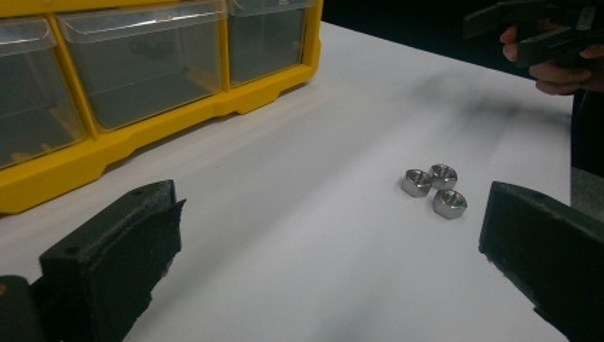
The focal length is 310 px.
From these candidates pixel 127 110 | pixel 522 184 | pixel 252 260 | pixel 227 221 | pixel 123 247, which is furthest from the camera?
pixel 522 184

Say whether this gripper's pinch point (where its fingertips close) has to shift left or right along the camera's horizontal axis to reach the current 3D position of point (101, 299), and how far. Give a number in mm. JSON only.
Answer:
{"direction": "left", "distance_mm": 46}

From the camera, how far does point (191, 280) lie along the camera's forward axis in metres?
0.175

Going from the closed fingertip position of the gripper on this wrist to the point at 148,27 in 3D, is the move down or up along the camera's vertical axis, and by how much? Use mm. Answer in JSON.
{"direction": "up", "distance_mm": 104}

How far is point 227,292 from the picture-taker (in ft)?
0.562

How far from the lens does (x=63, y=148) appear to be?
8.21 inches

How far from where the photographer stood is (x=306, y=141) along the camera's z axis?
0.294 meters

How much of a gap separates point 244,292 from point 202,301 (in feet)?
0.073

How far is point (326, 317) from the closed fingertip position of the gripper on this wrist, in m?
0.089

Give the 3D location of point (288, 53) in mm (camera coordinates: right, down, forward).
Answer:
(-15, -133, 348)

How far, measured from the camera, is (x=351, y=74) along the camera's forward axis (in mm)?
433

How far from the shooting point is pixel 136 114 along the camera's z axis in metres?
0.241

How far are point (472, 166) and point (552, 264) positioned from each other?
24.3cm

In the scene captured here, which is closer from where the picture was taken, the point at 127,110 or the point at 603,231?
the point at 603,231

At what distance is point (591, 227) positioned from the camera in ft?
0.221

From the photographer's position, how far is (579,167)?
1.218 m

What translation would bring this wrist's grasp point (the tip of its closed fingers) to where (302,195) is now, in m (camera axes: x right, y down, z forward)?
(-0.009, 0.011, 0.123)

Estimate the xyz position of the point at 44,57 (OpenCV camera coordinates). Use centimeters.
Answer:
(-15.0, -6.6, 18.0)

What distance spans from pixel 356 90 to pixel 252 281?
0.290 m

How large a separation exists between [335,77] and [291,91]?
3.21 inches

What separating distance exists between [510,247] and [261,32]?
28.3 cm

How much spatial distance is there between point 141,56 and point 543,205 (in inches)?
9.75

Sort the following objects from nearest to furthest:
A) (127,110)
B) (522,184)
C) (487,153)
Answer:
(127,110) → (522,184) → (487,153)

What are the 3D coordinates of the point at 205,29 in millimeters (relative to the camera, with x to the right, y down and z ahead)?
(-78, -116, 251)

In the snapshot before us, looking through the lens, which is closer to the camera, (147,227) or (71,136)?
(147,227)

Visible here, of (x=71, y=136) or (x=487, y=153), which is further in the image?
(x=487, y=153)

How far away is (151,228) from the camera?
72mm
